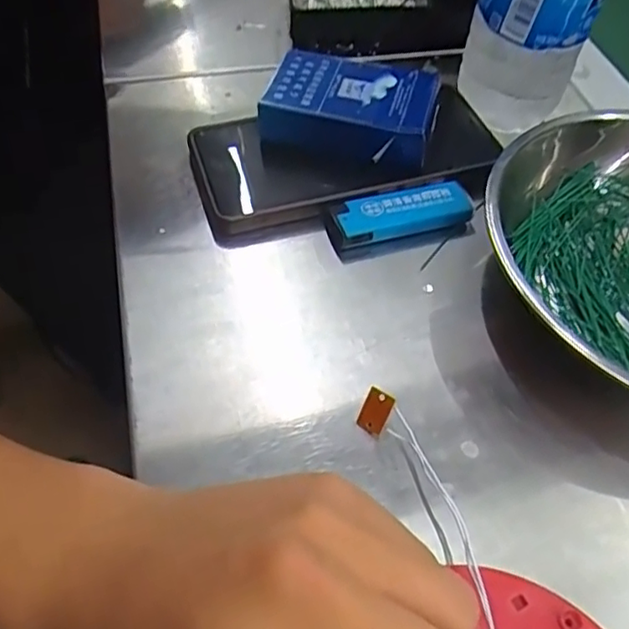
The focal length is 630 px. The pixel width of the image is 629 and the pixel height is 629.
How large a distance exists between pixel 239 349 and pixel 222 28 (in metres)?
0.271

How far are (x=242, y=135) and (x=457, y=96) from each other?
144mm

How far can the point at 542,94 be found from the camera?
362 mm

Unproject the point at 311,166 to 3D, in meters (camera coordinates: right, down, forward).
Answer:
(-0.002, -0.083, 0.353)

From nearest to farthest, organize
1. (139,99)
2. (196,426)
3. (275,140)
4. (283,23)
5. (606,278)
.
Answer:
(196,426), (606,278), (275,140), (139,99), (283,23)

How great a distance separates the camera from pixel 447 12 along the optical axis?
43.2 centimetres

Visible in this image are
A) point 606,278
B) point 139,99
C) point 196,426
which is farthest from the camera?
point 139,99

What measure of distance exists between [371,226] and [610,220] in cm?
13.1

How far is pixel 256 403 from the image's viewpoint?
26.8 cm

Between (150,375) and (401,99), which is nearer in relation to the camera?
(150,375)

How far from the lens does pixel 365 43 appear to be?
43.0 cm

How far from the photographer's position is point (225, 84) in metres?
0.404

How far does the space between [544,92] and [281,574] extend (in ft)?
1.047

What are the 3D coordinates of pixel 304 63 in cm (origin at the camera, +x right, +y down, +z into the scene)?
(-0.6, -13.9, 34.9)

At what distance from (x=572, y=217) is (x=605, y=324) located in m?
0.068

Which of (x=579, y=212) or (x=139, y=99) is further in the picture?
(x=139, y=99)

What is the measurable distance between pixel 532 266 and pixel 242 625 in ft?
0.753

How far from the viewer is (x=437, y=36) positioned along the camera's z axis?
1.466 ft

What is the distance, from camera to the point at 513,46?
0.336 meters

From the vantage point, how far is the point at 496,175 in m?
0.308

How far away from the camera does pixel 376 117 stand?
0.331 m

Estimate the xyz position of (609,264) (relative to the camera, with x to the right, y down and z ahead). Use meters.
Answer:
(0.148, -0.025, 0.316)
